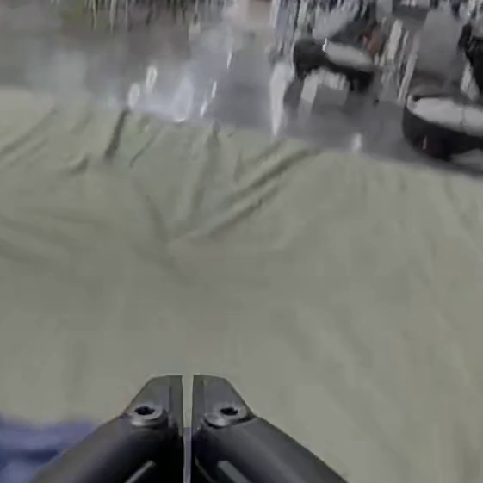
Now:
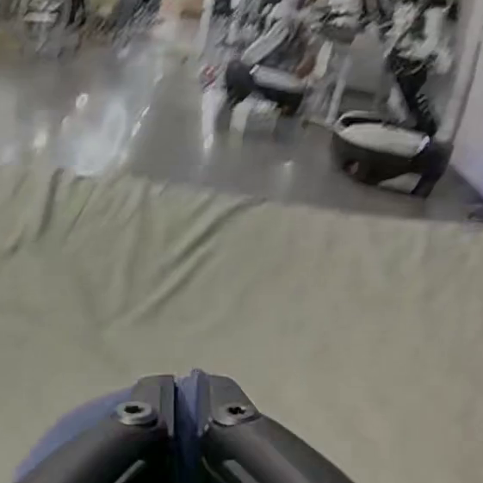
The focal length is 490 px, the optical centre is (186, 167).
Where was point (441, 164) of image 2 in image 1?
out of view
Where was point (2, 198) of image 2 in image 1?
[59, 137]
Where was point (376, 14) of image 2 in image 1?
out of view
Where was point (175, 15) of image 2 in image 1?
out of view
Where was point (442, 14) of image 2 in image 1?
out of view
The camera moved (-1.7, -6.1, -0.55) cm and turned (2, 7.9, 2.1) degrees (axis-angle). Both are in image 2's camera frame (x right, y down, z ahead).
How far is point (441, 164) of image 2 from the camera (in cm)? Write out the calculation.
In image 1: out of view, so can't triangulate
Depth by eye ~ 271.5 cm
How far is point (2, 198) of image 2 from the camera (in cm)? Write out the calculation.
In image 1: (59, 137)
Lens distortion: too large to triangulate
Depth by eye ~ 73.0 cm
